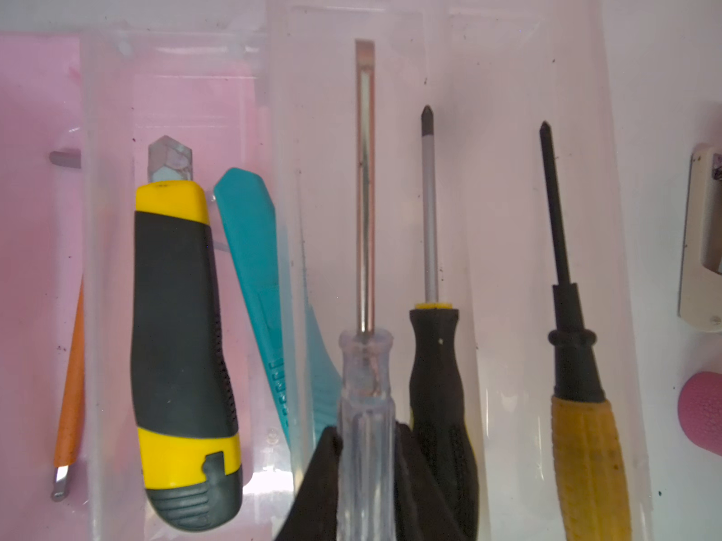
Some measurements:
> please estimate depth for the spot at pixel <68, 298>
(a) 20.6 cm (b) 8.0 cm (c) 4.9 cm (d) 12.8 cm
a
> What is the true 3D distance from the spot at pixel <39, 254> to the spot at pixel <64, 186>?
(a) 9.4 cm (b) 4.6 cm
b
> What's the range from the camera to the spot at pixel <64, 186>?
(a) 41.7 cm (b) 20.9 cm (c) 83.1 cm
b
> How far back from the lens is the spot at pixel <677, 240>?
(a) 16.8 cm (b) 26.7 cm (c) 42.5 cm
b
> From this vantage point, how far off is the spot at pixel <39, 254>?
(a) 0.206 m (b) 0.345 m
a
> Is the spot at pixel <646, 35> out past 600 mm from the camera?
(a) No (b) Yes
a
